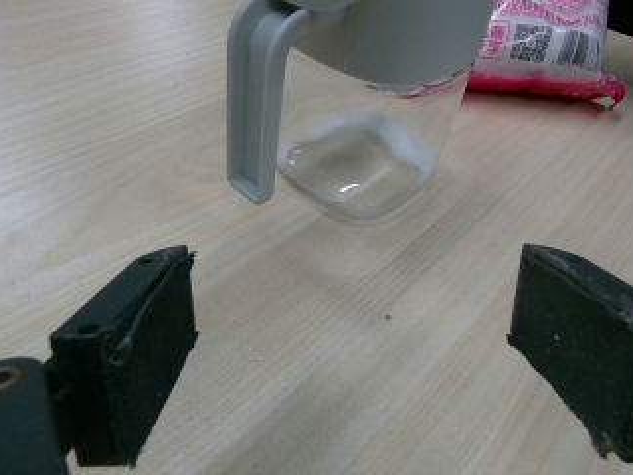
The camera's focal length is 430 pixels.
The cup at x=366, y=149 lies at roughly 23.8 centimeters from the camera.
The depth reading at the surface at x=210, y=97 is 26.4 centimeters.
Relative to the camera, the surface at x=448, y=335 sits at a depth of 16.0 centimeters.
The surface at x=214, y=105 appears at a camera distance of 25.8 centimeters.
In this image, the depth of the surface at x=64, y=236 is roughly 17.7 centimeters.
